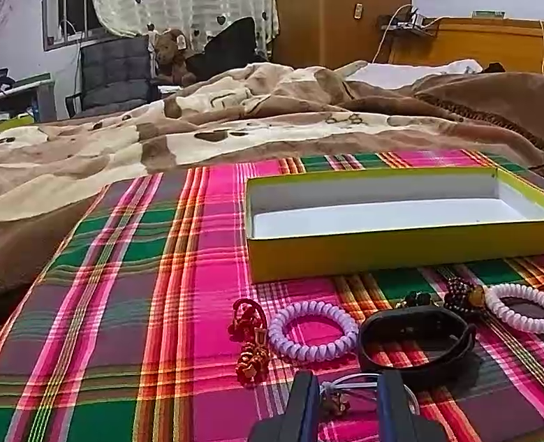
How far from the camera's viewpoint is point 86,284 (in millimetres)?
323

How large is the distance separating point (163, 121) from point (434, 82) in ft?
2.771

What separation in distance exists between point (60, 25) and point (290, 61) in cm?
154.6

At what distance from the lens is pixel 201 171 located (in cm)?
58.7

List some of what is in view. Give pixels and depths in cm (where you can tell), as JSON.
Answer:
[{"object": "red-gold trinket", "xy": [249, 336], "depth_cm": 24.3}, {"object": "black band", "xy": [417, 343]}, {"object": "empty yellow box", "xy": [406, 245], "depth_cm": 30.0}, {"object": "purple coil tie", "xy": [312, 332]}, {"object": "pale coil tie", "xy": [525, 308]}]

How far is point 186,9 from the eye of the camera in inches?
99.37

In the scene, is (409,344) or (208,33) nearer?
(409,344)

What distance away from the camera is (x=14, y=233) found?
0.593 metres

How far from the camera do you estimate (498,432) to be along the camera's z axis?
158 millimetres

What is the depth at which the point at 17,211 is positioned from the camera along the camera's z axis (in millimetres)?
684

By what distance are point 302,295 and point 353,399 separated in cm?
10.1

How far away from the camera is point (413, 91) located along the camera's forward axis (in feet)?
4.389

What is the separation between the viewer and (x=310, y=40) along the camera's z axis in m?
2.216

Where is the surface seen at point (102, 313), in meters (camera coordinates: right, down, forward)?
(-0.121, 0.061, 0.281)

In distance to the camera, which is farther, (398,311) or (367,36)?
(367,36)

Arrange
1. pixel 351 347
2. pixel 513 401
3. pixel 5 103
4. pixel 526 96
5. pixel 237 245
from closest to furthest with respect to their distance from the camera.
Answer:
pixel 513 401 < pixel 351 347 < pixel 237 245 < pixel 526 96 < pixel 5 103

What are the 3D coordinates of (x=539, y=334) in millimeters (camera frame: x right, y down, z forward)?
(164, 68, 221)

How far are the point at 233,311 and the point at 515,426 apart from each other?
0.171 meters
